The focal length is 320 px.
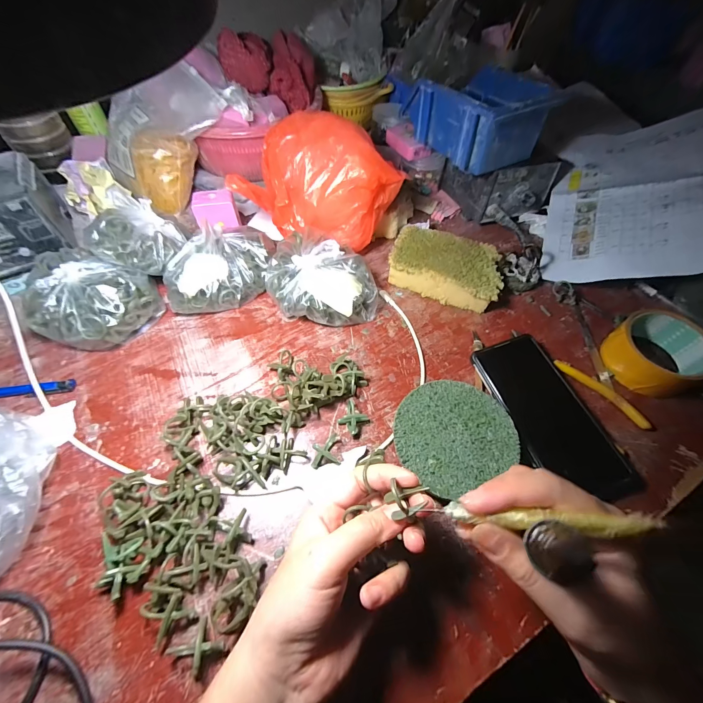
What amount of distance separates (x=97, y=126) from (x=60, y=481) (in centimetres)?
54.4

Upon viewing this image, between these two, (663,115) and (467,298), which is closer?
(467,298)

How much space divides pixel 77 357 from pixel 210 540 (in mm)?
246

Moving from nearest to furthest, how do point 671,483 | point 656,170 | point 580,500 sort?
point 580,500 < point 671,483 < point 656,170

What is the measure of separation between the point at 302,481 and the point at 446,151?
472mm

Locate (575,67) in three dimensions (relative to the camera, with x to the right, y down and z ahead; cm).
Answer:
(43.9, -55.7, 61.4)

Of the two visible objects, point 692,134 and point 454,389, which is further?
point 692,134

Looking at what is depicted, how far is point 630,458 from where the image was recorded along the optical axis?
0.31 m

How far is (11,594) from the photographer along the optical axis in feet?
0.77

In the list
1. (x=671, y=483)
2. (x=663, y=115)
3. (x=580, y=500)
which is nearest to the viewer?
(x=580, y=500)

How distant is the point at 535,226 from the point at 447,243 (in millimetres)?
192

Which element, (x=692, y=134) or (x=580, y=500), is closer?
(x=580, y=500)

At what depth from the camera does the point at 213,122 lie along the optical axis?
41.3cm

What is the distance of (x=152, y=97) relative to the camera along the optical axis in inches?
17.18

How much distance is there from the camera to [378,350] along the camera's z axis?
368 millimetres

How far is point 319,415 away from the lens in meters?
0.32

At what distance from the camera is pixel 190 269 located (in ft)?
1.18

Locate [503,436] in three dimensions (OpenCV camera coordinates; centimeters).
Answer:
(13.7, 7.6, 28.6)

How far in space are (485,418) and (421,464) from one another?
0.251 ft

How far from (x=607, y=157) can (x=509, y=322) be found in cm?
34.8

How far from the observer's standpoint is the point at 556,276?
0.43 m

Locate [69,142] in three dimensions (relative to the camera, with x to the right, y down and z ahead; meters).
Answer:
(-0.440, -0.327, 0.509)

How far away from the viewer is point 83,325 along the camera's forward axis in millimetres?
325
